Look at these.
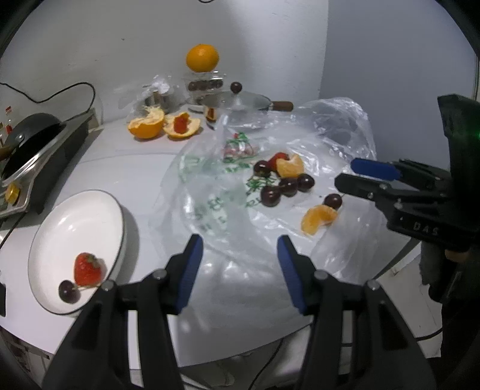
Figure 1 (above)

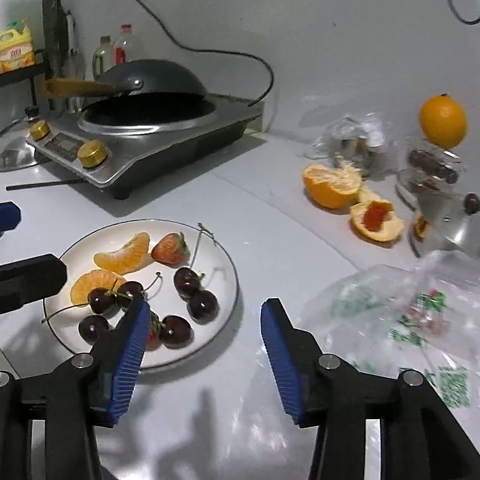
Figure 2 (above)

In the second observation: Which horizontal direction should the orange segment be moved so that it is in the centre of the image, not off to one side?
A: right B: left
A
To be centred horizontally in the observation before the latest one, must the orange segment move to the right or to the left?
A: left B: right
A
